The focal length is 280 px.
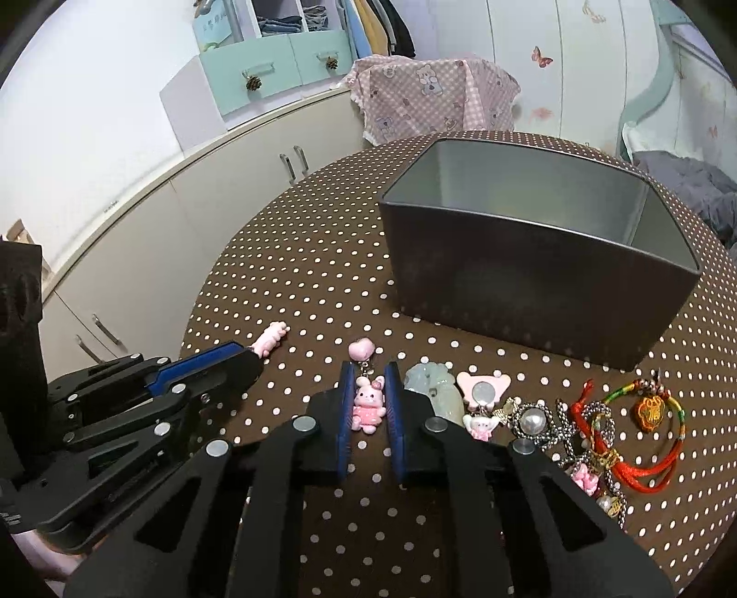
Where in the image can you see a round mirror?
(483, 391)

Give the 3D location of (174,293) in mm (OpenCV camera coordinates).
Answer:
(-478, -17, 588)

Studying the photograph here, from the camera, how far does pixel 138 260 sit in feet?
1.590

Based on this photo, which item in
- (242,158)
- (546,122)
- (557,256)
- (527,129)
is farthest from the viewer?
(527,129)

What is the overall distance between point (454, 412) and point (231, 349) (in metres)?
0.118

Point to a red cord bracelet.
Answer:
(645,441)

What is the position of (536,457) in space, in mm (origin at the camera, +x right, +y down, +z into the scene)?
(47, 44, 60)

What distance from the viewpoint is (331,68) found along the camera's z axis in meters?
0.859

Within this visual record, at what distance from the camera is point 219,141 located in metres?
0.573

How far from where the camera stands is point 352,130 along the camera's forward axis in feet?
3.198

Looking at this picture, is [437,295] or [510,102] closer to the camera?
[437,295]

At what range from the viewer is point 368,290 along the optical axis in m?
0.171

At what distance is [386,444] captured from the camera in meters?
0.107

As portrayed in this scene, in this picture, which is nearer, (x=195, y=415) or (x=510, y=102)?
(x=195, y=415)

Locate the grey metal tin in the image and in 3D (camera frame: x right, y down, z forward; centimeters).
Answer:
(529, 285), at (6.4, -0.6, 9.9)

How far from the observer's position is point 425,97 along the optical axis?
0.839m

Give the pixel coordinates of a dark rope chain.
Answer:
(534,421)

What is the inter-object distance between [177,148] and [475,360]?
4.069 feet

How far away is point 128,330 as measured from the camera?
1.608 feet

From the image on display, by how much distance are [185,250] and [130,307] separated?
7.87 inches

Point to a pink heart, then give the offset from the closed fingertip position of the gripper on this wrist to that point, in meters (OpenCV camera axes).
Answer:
[360, 350], offset (-0.004, -0.013, 0.004)

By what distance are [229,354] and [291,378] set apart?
0.035 metres

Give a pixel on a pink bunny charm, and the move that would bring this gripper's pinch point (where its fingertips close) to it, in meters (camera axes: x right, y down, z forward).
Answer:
(367, 405), offset (-0.001, 0.008, -0.014)
